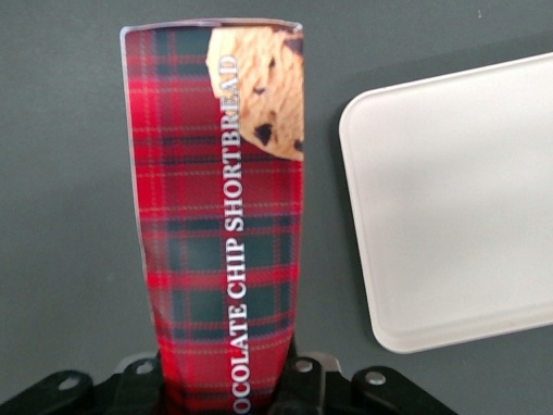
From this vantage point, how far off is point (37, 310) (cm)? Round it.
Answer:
41 cm.
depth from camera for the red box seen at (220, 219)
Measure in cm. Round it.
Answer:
9 cm.
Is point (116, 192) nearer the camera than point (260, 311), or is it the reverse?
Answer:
Point (260, 311).
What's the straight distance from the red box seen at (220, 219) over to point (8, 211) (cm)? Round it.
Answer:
38 cm.
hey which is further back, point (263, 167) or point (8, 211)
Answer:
Point (8, 211).
